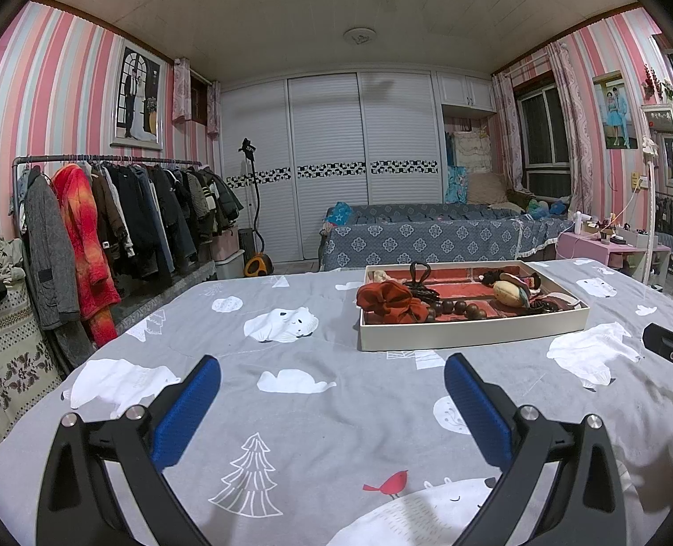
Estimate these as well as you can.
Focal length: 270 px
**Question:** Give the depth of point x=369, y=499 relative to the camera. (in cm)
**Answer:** Roughly 12.9cm.

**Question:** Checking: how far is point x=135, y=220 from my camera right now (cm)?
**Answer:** Roughly 119.7cm.

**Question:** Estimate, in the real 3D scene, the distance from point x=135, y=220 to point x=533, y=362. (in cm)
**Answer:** Roughly 168.8cm.

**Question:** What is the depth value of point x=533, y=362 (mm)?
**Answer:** Roughly 233mm.

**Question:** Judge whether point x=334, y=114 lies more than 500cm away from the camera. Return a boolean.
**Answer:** False

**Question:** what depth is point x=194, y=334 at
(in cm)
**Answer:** Roughly 35.6cm.

